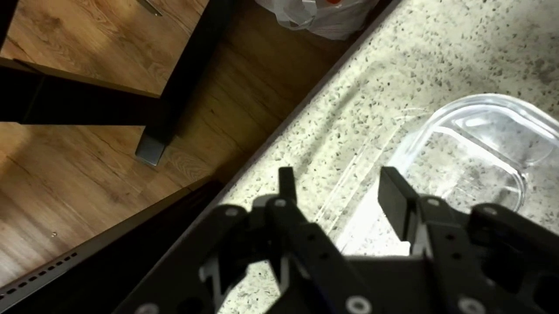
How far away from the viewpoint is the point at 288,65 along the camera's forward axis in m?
1.065

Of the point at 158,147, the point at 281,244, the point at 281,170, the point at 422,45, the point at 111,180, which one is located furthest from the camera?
the point at 111,180

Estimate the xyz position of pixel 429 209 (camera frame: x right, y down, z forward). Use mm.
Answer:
(56, 20, 123)

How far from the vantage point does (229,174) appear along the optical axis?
110.3 cm

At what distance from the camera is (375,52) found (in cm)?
23.7

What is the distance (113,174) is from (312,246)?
3.959 ft

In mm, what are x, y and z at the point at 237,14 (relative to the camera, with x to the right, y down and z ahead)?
(-146, -475, 1059)

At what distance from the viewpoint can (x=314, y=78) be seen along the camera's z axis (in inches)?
41.95

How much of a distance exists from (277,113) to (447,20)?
33.74 inches

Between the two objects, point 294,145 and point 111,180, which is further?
point 111,180

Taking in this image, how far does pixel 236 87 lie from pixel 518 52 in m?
0.919

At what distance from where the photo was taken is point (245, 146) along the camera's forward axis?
43.01 inches

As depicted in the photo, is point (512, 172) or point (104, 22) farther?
point (104, 22)

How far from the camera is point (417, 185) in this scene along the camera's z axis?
24.3cm

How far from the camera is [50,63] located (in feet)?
3.646

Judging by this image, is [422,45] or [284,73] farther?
[284,73]

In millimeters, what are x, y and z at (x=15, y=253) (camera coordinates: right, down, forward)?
(-995, 359, 1196)

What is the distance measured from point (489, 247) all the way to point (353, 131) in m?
0.138

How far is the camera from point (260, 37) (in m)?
1.062

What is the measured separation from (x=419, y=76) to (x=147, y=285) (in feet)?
0.743

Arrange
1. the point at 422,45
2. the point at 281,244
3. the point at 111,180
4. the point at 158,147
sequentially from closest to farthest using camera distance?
the point at 281,244 < the point at 422,45 < the point at 158,147 < the point at 111,180

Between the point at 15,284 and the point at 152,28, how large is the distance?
961 millimetres

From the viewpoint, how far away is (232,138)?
1.093 meters
